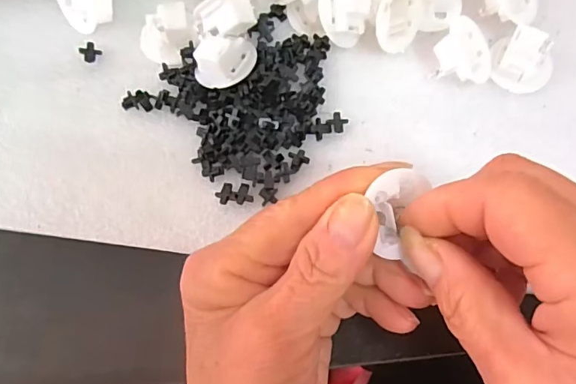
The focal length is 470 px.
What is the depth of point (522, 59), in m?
0.225
